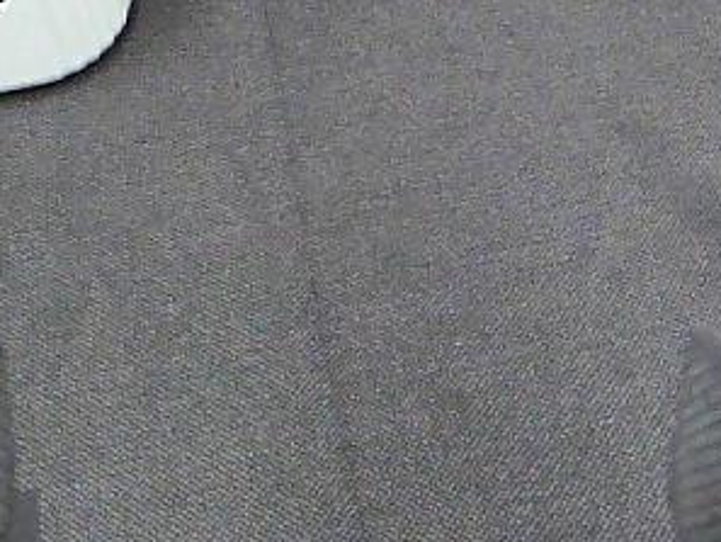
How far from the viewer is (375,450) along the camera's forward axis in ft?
1.242

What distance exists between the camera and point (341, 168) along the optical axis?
17.09 inches

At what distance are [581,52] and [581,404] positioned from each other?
146 millimetres

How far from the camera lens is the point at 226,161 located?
44.0 centimetres

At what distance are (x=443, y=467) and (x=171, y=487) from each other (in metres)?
0.083

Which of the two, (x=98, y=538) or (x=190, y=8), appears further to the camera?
(x=190, y=8)

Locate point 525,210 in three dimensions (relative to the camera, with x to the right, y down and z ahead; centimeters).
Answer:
(5.8, -2.1, 42.0)

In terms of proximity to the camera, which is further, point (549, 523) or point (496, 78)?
point (496, 78)

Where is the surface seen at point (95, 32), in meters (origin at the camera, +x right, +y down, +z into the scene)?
(-0.103, -0.091, 0.455)

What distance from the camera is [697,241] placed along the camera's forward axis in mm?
408

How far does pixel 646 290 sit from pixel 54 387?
196 millimetres

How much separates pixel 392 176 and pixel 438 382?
0.082 m

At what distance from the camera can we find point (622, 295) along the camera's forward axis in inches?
15.74

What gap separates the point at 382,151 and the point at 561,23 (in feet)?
0.305

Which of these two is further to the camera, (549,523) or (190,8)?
(190,8)

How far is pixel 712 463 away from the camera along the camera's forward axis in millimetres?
114

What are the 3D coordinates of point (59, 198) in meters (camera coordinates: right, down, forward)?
(-0.110, -0.026, 0.437)

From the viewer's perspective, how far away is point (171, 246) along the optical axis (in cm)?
42.2

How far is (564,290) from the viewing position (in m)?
0.403

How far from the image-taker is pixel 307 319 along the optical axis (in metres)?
0.403

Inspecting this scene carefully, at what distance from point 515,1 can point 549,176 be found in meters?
0.087
